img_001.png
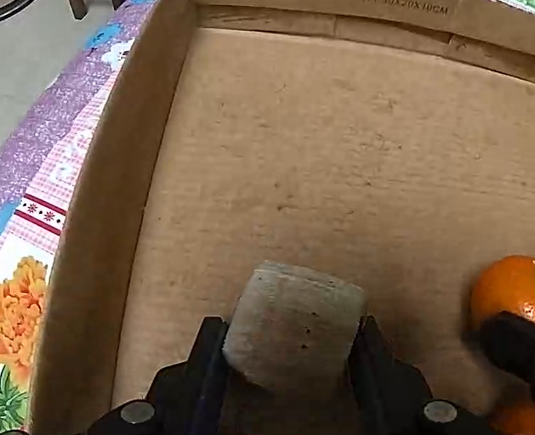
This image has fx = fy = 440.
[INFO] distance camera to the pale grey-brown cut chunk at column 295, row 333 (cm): 10.1
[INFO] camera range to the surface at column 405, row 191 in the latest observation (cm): 15.8
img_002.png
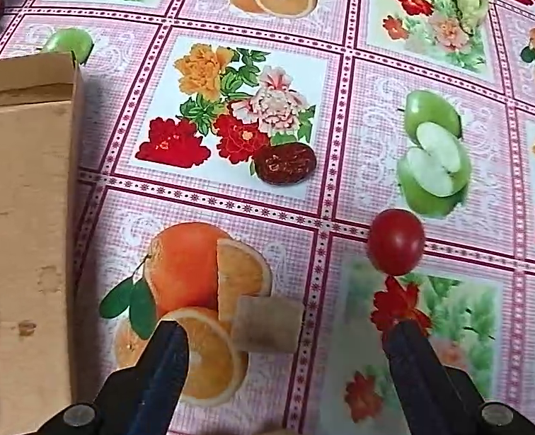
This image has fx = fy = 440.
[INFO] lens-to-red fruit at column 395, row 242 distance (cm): 20.4
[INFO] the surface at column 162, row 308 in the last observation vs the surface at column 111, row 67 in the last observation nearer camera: surface at column 162, row 308 in the last observation
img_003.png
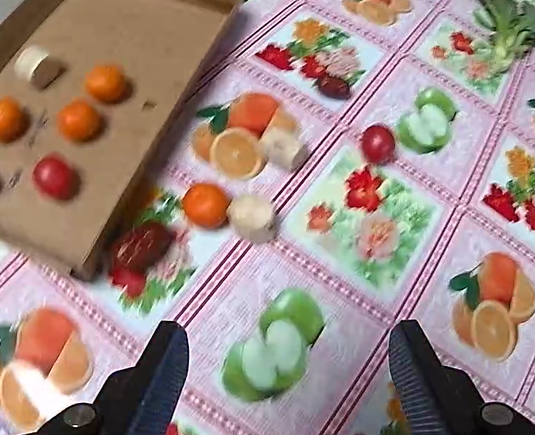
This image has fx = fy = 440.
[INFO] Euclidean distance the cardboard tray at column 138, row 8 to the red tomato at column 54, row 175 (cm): 21.9
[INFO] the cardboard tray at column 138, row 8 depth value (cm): 40.2
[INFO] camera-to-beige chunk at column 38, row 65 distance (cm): 32.3
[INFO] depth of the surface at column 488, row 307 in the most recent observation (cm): 30.6
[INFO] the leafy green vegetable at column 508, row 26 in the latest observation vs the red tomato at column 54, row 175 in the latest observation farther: leafy green vegetable
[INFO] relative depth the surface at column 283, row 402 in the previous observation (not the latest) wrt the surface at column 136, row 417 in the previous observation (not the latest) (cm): 11.7
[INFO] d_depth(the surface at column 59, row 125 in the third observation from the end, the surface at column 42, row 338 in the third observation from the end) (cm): 8.0
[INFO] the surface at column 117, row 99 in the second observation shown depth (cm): 24.6
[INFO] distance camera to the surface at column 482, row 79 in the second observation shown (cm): 27.6
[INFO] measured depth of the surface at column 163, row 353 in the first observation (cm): 12.7
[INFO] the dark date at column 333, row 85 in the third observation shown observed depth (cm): 36.5
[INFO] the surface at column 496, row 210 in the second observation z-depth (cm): 24.0
